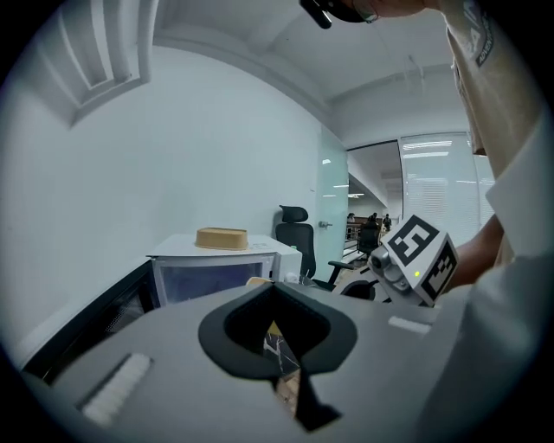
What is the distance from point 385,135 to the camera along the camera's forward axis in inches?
57.86

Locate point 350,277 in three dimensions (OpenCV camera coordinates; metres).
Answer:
(0.117, 0.090, 0.181)

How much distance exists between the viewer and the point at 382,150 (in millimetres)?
2310

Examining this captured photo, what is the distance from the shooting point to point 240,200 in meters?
1.002

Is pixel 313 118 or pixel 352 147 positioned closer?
pixel 313 118

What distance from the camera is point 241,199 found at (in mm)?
1010

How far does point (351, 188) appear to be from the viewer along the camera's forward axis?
4219 millimetres

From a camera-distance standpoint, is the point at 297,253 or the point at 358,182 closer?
the point at 297,253

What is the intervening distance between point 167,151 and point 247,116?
72.4 centimetres

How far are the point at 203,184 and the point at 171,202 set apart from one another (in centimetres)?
24.8

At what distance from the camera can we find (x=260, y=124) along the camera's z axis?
1.041m

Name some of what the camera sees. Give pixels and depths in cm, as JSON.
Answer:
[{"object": "black office chair", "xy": [294, 227], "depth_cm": 116.3}]

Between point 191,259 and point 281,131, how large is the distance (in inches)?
54.57

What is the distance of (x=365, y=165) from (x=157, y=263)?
14.387ft

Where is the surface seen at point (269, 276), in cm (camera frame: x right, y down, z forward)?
(-2.0, 17.6, 39.2)

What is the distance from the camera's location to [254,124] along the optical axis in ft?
3.301

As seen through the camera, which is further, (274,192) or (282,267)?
(274,192)

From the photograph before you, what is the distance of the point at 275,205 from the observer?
1212 mm
